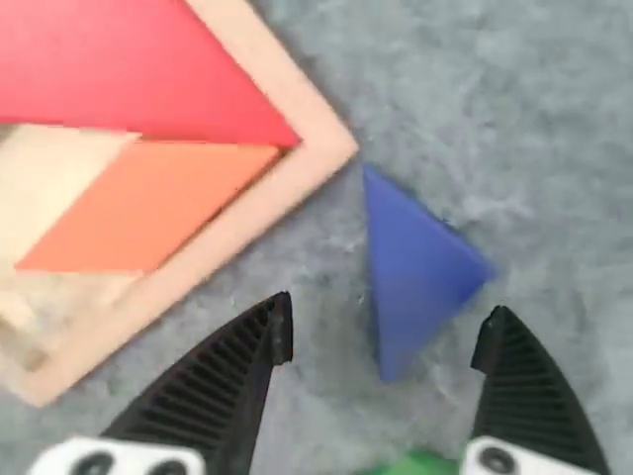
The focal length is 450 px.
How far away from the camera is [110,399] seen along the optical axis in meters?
0.152

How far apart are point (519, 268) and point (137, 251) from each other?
11.6 cm

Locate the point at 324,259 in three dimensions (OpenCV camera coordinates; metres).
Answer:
(0.004, 0.008, 0.138)

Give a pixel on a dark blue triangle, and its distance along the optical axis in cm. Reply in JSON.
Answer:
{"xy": [410, 268], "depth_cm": 13.2}

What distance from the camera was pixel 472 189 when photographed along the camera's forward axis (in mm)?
132

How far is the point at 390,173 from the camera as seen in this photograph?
128mm

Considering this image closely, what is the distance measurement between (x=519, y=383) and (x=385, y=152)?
2.63 inches

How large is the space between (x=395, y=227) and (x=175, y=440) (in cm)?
7.8

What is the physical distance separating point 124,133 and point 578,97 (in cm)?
12.1

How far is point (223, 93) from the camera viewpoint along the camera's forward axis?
112mm

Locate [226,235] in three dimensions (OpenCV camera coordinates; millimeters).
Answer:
(-25, 1, 128)

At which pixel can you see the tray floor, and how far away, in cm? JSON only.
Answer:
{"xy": [49, 168], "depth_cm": 12.0}

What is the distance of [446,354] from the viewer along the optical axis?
0.154 metres

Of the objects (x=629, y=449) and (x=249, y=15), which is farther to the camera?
(x=629, y=449)

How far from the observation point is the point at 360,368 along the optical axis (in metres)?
0.154

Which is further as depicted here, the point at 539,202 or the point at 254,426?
the point at 539,202

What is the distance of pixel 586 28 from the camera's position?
4.58 inches

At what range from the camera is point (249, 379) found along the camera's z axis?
3.73 inches

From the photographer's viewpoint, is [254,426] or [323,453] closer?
[254,426]
